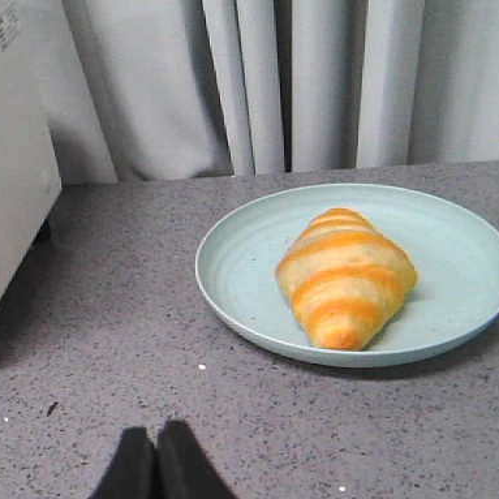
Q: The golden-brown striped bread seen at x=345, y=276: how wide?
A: About 7.8 centimetres.
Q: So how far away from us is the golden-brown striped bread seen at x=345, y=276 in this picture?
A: 37.8 centimetres or so.
